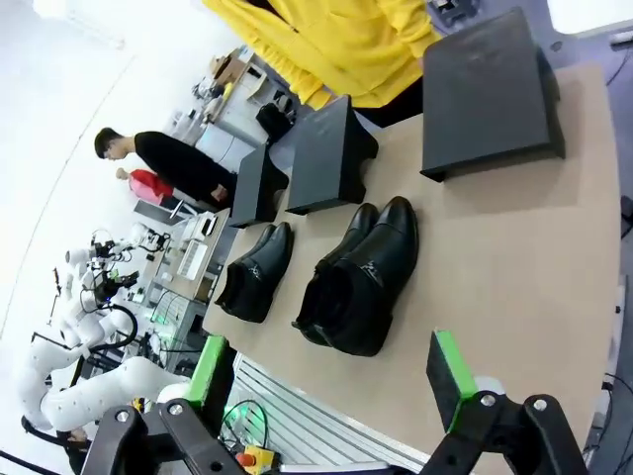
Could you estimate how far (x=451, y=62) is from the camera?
19.61 inches

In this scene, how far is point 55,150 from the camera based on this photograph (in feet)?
10.942

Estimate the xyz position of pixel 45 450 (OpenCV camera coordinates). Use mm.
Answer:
(-2926, 2224, 2575)

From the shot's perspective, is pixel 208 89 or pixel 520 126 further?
pixel 208 89

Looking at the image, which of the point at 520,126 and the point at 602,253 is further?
the point at 520,126

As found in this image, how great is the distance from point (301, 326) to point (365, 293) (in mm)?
124

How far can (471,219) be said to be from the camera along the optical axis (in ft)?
1.609

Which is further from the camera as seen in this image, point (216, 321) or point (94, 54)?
point (94, 54)

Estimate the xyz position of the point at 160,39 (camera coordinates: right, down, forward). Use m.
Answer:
(-1.992, -2.611, 3.736)

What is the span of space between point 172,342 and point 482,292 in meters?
1.991

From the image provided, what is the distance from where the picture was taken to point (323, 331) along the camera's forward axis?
0.509 m

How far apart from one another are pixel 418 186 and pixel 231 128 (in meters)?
3.757

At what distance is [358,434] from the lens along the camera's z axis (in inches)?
25.82

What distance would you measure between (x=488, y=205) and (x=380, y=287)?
7.79 inches

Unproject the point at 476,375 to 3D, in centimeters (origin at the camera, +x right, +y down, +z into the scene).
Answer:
(19.1, 15.8, 38.3)

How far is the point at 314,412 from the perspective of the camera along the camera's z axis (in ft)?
2.608

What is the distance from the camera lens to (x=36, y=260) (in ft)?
10.832

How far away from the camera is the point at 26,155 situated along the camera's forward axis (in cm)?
312.3

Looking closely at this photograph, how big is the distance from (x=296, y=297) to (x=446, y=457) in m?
0.716

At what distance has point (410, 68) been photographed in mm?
844

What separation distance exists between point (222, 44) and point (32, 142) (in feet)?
8.996

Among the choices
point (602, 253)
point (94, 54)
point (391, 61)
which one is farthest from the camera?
point (94, 54)

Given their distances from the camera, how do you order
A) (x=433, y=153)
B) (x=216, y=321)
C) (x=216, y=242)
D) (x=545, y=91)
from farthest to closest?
1. (x=216, y=242)
2. (x=216, y=321)
3. (x=433, y=153)
4. (x=545, y=91)
